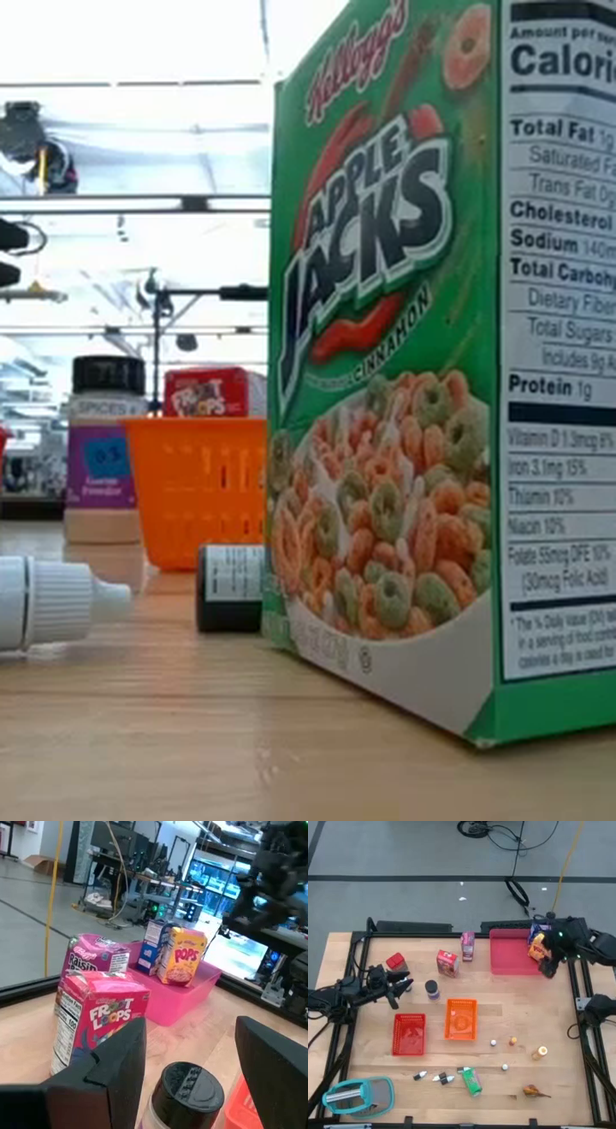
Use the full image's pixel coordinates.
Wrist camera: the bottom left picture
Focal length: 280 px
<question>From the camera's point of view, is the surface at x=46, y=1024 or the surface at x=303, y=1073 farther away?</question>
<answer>surface at x=46, y=1024</answer>
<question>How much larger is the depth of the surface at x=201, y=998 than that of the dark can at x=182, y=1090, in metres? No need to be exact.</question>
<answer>0.42</answer>
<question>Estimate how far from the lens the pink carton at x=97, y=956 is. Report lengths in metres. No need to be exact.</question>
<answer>0.34</answer>
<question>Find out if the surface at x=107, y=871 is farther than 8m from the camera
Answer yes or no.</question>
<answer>No.</answer>
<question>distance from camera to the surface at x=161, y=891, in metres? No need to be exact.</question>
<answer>4.86</answer>
